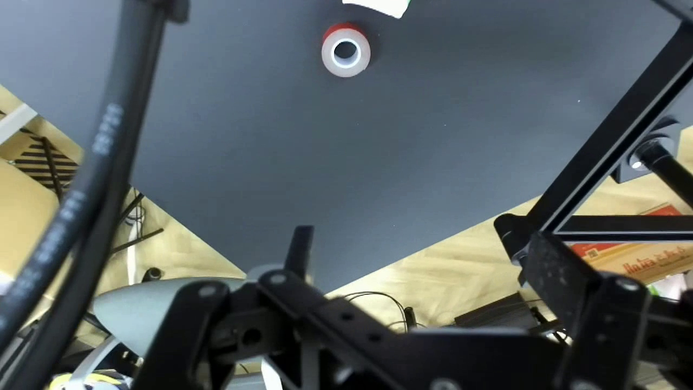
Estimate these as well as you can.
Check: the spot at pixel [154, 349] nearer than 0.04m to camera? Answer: No.
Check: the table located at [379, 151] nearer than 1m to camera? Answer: Yes.
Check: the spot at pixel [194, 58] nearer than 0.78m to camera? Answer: Yes.
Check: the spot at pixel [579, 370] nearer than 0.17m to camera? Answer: Yes.
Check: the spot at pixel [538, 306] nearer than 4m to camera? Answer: Yes.
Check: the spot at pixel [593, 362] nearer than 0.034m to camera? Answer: No.
